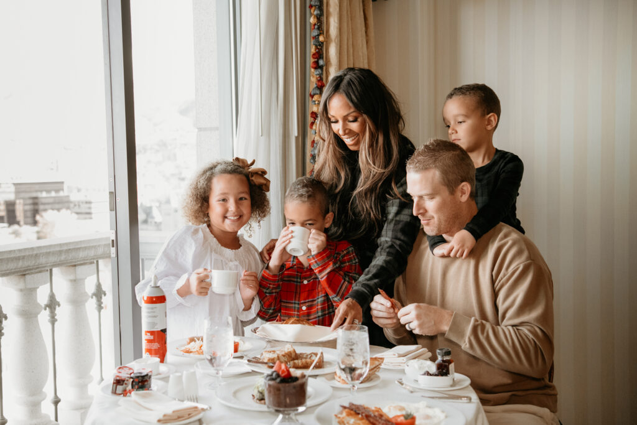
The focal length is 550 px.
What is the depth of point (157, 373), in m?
1.493
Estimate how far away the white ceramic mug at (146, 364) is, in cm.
147.9
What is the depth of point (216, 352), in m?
1.308
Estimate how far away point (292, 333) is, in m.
1.799
